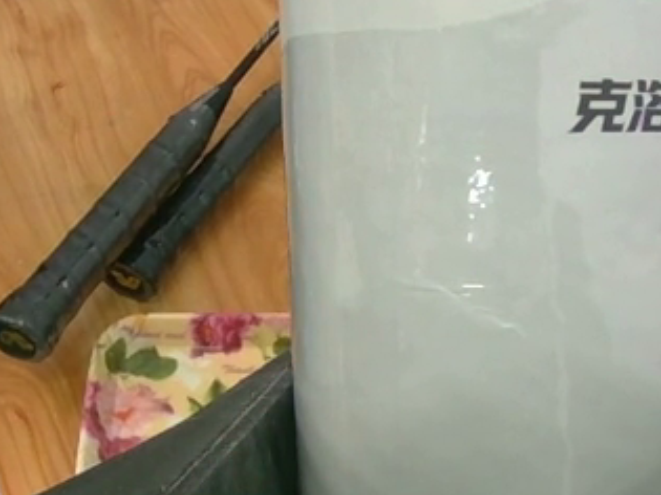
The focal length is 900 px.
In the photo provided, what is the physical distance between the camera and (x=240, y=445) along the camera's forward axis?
4.32 inches

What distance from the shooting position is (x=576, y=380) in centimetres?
9.4

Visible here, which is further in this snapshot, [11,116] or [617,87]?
[11,116]

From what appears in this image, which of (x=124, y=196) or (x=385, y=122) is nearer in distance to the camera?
(x=385, y=122)

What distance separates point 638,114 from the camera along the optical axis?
92mm

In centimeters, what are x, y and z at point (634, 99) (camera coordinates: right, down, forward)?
(3.2, -1.6, 9.1)

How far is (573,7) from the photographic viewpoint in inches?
3.52

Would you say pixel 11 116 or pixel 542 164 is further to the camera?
pixel 11 116

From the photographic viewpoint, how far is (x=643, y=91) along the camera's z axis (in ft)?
0.30

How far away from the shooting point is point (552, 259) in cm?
9.3

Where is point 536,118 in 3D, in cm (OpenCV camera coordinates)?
(2.1, -1.3, 9.1)

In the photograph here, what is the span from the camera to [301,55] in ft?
0.34

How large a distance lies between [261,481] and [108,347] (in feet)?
1.14

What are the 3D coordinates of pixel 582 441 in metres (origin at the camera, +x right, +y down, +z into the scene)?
(0.028, 0.021, 0.095)

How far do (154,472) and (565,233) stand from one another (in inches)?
1.97

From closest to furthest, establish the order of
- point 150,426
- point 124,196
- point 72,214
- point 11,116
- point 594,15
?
point 594,15 → point 150,426 → point 124,196 → point 72,214 → point 11,116

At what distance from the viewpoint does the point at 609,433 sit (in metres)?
0.10

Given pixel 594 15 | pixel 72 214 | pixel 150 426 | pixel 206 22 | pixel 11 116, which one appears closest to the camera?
pixel 594 15

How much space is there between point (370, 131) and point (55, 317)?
13.70 inches

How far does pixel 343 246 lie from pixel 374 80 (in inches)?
0.73

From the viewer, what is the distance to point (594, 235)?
0.09 meters

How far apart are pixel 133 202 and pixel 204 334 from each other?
7.3 centimetres

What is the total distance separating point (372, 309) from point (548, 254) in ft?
0.07
